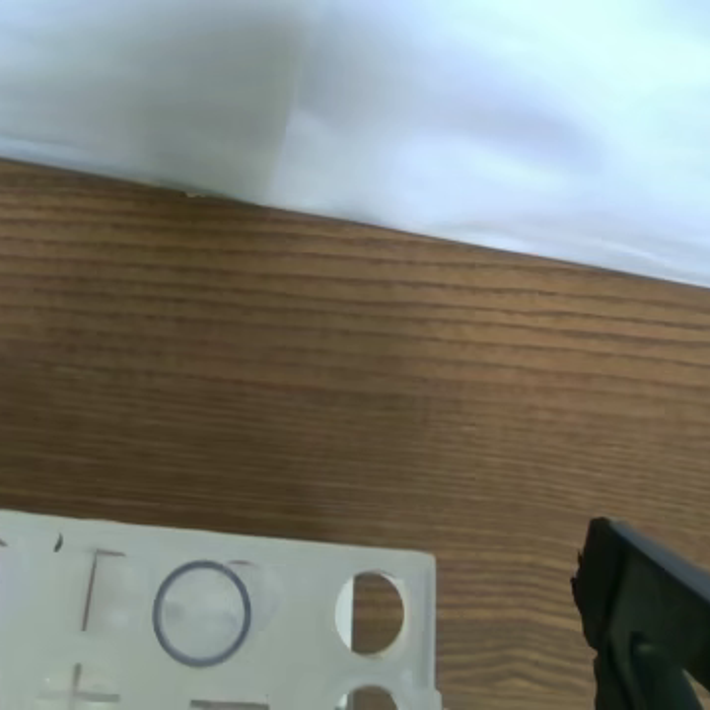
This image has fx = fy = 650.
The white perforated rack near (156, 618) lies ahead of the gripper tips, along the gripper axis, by 0.8in.
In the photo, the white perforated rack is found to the left of the gripper.
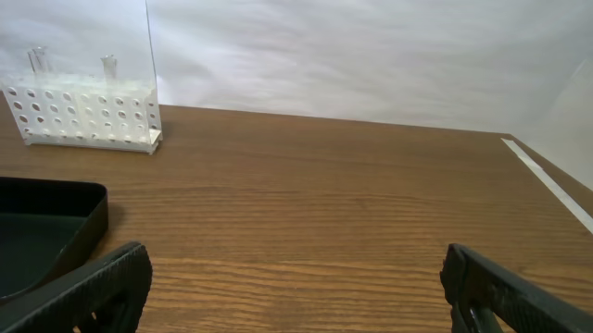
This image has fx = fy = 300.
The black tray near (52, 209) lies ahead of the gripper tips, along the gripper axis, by 6.2in.
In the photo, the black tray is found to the left of the gripper.
